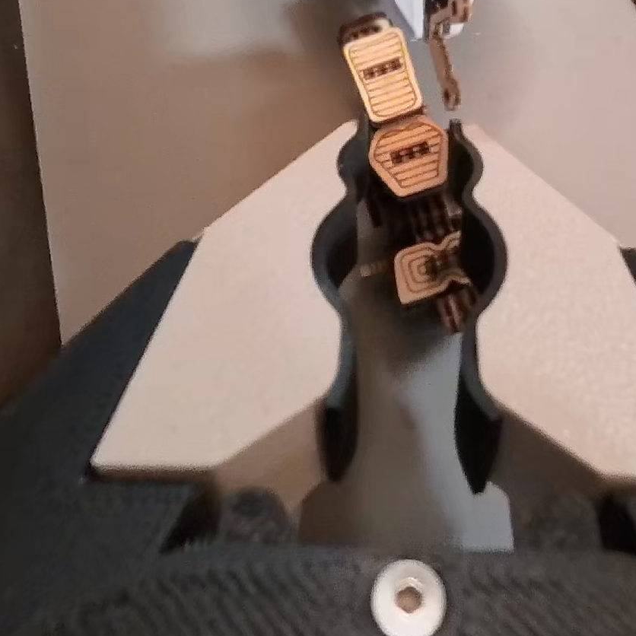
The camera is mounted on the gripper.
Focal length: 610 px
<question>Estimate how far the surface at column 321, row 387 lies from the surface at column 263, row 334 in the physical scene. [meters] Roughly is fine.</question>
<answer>Roughly 0.01 m in a straight line.</answer>
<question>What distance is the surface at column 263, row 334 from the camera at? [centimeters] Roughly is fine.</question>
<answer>It's roughly 8 cm from the lens.</answer>
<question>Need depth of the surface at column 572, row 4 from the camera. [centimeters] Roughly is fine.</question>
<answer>Roughly 18 cm from the viewpoint.</answer>
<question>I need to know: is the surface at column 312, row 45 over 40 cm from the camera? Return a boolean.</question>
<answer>false</answer>
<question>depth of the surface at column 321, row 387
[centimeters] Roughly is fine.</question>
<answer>Maybe 8 cm.</answer>
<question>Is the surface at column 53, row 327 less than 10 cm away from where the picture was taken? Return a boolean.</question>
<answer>false</answer>
